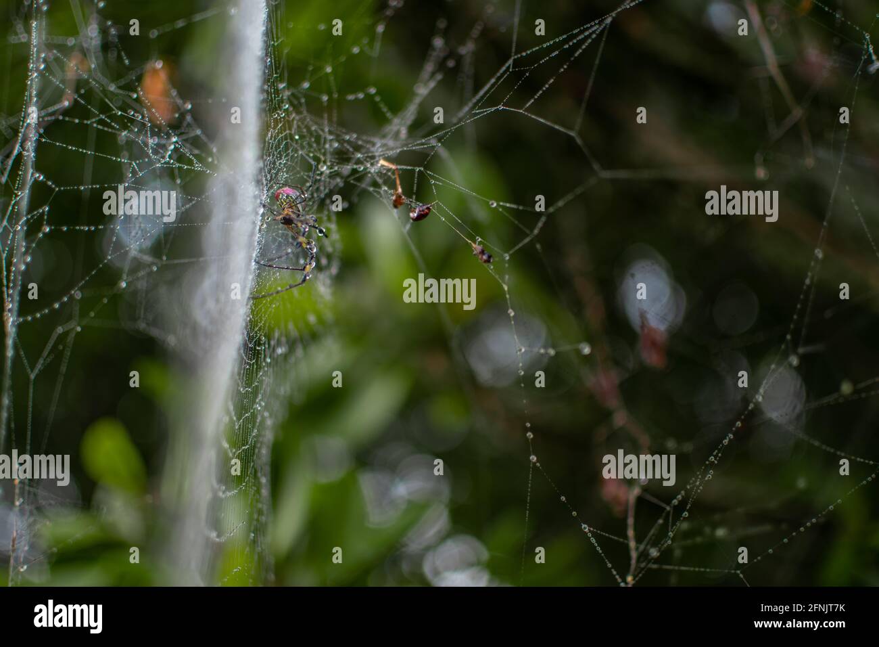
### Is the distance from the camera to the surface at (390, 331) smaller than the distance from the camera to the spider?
Nope

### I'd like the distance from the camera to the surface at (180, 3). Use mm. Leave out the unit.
366

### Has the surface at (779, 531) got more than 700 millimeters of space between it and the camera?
Nope

